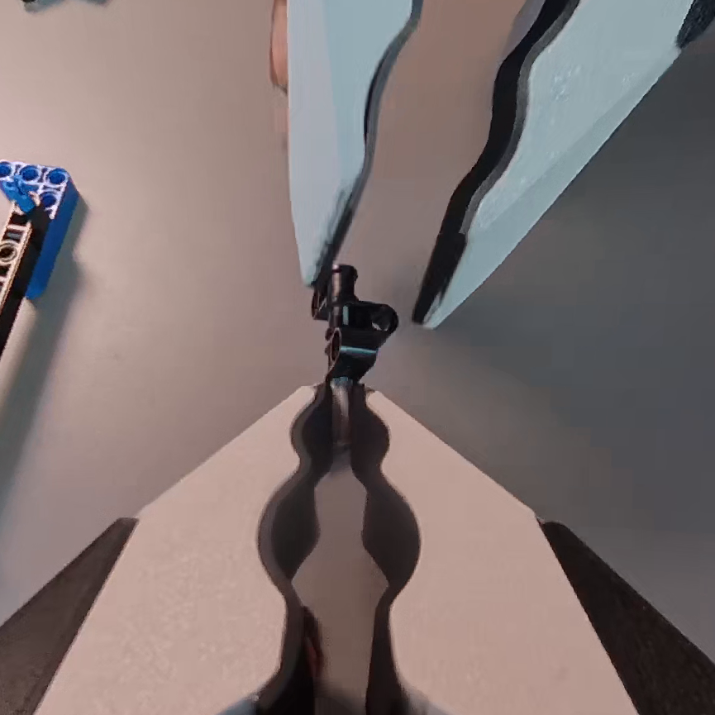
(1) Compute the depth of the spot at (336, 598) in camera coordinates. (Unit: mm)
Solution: 154
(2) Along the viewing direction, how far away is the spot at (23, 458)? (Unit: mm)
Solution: 169
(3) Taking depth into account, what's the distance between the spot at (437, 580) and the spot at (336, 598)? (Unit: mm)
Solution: 79
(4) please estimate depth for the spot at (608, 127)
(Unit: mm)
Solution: 130
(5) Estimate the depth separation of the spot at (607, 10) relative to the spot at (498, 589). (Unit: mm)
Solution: 42
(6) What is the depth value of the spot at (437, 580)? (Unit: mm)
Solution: 82
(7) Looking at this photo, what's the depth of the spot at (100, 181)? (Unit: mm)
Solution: 211
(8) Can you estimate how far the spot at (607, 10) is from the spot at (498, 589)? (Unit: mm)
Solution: 98
